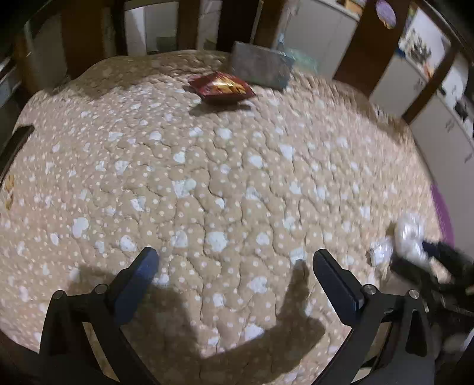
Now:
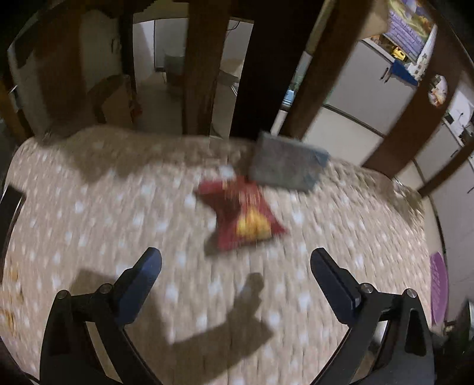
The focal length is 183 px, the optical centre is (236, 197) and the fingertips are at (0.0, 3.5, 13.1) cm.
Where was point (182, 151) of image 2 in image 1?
[174, 63]
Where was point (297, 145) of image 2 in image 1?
[265, 50]
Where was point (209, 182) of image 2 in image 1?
[197, 78]
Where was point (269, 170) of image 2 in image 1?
[244, 69]
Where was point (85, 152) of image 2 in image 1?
[94, 80]
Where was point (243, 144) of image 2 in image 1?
[222, 54]
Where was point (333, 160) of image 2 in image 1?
[303, 71]
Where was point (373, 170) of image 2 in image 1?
[345, 83]
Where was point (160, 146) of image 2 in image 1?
[158, 61]
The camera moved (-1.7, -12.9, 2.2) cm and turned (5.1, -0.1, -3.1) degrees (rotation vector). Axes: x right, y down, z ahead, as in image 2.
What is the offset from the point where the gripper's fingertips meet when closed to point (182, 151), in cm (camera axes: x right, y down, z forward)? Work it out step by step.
Same point in image 1: (174, 63)
Lens distortion: too large to triangulate
Estimated depth ≈ 19.7 cm
Right of the camera ≈ -6.2 cm
Down from the camera ≈ -5.2 cm
Offset = (right, down, depth) - fingertips = (-6.2, -5.2, 19.7) - (0.0, 3.5, 13.1) = (-6.2, -8.7, 6.6) cm
Between the fingers? no
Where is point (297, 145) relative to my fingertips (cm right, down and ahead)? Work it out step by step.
Same point in image 1: (265, 50)
Lens distortion: too large to triangulate
Estimated depth ≈ 18.6 cm
Right of the camera ≈ 6.7 cm
Down from the camera ≈ -5.6 cm
Offset = (right, down, depth) - fingertips = (6.7, -5.6, 18.6) - (0.0, 3.5, 13.1) = (6.7, -9.1, 5.5) cm
Between the fingers? no
